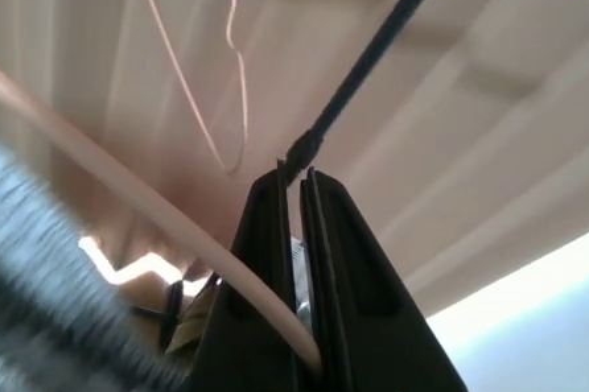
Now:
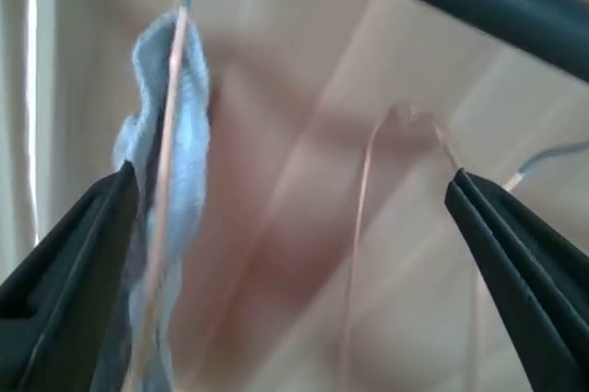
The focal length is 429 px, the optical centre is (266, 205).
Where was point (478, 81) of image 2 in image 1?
out of view
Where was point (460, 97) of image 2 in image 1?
out of view
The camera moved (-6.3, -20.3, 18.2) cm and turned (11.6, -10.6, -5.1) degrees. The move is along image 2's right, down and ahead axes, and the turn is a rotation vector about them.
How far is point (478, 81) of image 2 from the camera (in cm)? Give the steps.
Same point in image 1: out of view, so can't triangulate
Depth by eye ≈ 32.2 cm
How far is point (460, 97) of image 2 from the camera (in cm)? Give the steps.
Same point in image 1: out of view, so can't triangulate
Depth by eye ≈ 33.4 cm
